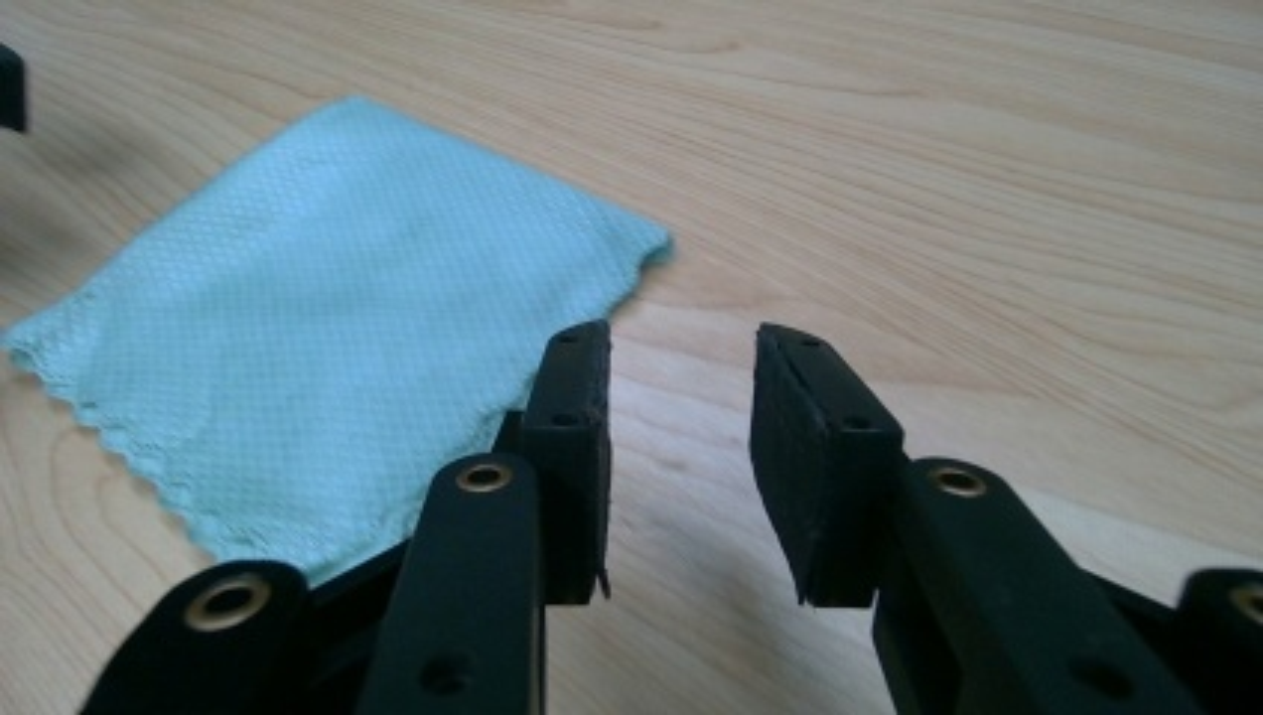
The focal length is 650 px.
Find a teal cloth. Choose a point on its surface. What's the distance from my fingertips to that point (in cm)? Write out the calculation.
Where the fingertips would meet: at (681, 395), depth ≈ 11.2 cm
Teal cloth: at (290, 353), depth ≈ 16.5 cm
Ahead = object depth − fingertip depth = 16.5 − 11.2 = 5.3 cm
Right of the fingertips ≈ -9.6 cm
Down from the fingertips ≈ -0.8 cm
Total distance = √(ahead² + right² + down²) = √(5.3² + (-9.6)² + (-0.8)²) = 11.0 cm
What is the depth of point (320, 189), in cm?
19.8
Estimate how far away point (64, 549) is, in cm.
14.1
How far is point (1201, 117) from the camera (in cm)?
18.7
